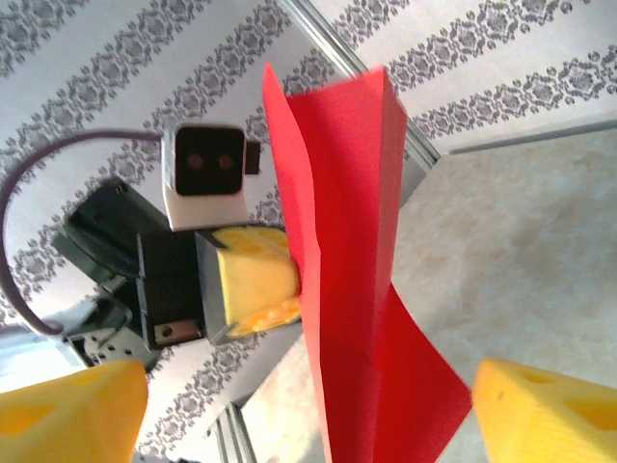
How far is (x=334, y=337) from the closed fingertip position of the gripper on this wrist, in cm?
3.9

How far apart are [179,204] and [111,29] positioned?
655 millimetres

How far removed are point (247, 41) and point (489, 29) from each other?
1.505 ft

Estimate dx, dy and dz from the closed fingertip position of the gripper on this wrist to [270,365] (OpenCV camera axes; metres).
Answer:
(-0.086, 0.253, 0.750)

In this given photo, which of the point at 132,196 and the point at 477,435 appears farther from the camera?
the point at 477,435

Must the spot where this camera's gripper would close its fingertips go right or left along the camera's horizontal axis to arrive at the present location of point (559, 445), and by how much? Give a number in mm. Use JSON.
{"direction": "right", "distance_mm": 42}

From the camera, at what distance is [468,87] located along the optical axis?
683 mm

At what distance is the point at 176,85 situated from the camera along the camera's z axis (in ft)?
2.420

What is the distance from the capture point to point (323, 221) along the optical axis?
0.424 feet

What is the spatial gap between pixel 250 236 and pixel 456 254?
479mm

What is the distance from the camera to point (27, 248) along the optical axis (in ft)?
2.240

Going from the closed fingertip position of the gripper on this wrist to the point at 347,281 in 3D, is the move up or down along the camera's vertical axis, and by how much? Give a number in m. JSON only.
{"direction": "up", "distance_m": 0.020}

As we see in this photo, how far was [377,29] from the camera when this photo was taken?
72.7 cm

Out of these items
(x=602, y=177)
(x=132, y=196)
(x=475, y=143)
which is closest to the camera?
(x=132, y=196)

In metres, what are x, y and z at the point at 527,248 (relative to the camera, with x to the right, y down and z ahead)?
(0.288, 0.017, 0.495)

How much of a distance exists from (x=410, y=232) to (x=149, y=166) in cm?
52.4

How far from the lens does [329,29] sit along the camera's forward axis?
81.0cm

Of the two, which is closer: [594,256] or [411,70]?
[594,256]

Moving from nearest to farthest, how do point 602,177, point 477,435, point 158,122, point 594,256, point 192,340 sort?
point 192,340 → point 477,435 → point 594,256 → point 602,177 → point 158,122

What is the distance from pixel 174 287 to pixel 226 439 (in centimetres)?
64.5

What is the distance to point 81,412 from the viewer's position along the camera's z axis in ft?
0.222

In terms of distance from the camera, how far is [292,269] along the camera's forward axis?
0.160 meters

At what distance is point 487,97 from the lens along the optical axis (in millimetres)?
673

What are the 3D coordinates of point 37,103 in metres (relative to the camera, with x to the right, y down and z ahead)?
(-0.484, -0.235, 0.668)

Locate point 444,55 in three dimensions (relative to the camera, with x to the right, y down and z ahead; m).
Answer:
(0.240, -0.317, 0.663)

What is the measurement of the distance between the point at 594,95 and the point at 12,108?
93.7 cm
